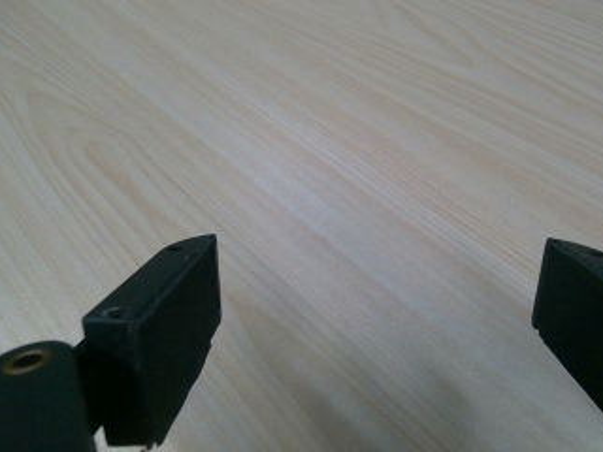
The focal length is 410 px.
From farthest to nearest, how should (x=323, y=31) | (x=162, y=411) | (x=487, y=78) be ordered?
(x=323, y=31) → (x=487, y=78) → (x=162, y=411)

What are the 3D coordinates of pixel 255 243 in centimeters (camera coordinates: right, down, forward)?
(-1.7, 0.7, 15.6)

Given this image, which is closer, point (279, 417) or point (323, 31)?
point (279, 417)

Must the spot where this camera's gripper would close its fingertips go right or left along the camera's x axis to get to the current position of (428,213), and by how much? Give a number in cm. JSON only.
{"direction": "right", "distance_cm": 3.2}

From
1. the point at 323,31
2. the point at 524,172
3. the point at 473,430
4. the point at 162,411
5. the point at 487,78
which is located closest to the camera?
the point at 162,411

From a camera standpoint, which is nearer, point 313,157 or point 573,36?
point 313,157

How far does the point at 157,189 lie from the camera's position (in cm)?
17.4

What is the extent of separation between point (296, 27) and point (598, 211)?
0.181 m

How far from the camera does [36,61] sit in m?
0.225

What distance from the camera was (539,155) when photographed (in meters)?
0.172

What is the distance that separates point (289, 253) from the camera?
6.02 inches

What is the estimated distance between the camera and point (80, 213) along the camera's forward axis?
16.9 cm

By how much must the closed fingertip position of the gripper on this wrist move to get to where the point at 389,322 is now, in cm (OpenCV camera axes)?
(1.1, 2.6, 2.5)

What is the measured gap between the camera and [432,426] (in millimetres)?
117

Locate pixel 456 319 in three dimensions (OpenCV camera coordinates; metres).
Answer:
(0.053, 0.032, 0.135)

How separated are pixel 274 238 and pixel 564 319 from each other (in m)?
0.101

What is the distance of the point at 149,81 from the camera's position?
212 millimetres

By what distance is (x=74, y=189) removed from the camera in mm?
176

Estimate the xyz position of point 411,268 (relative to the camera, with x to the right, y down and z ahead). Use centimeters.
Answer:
(4.0, 1.5, 14.6)

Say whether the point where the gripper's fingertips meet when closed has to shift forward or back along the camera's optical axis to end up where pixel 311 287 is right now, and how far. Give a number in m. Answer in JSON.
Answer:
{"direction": "forward", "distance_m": 0.034}

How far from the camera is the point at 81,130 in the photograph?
7.67 inches

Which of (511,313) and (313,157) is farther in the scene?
(313,157)

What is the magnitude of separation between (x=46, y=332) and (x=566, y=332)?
0.501 feet

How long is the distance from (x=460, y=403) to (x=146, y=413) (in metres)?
0.093

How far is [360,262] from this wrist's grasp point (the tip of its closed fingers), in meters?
0.039

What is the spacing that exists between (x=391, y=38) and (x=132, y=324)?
0.213 metres

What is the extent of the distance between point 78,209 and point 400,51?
17.3 cm
